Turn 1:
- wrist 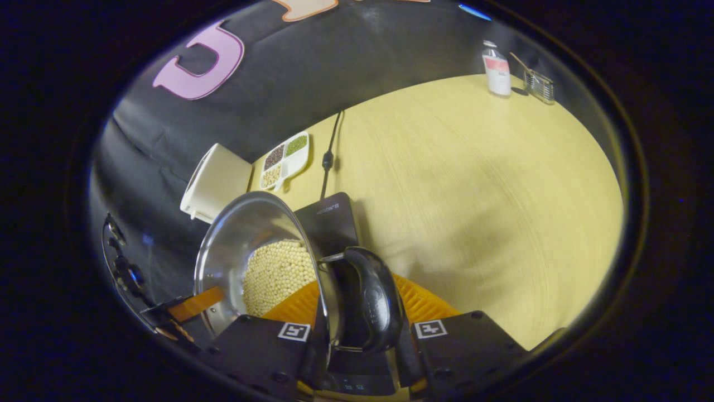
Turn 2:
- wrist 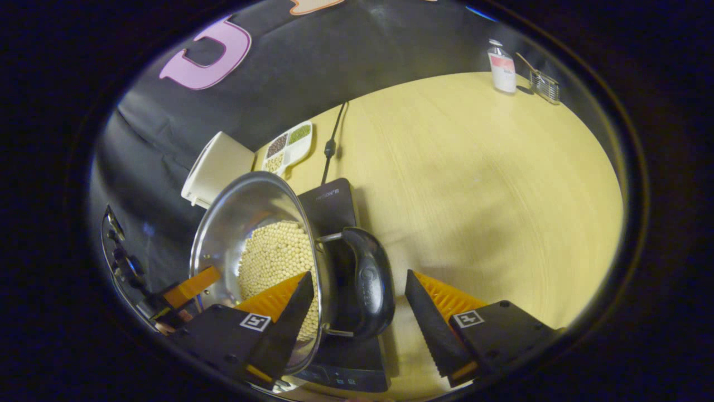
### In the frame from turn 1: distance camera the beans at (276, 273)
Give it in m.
Close to 0.205 m.

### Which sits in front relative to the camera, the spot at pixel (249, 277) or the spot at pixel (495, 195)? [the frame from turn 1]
The spot at pixel (495, 195), by the look of it.

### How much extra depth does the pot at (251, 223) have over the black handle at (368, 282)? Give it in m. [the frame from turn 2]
Estimated 0.156 m.

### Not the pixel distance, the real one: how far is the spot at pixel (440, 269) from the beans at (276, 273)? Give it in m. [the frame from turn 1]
I get 0.209 m.

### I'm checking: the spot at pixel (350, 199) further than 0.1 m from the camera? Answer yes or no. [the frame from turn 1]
Yes

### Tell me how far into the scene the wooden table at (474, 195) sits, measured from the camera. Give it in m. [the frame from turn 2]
Estimated at 0.196 m.

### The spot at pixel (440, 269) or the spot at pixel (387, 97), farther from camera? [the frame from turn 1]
Probably the spot at pixel (387, 97).

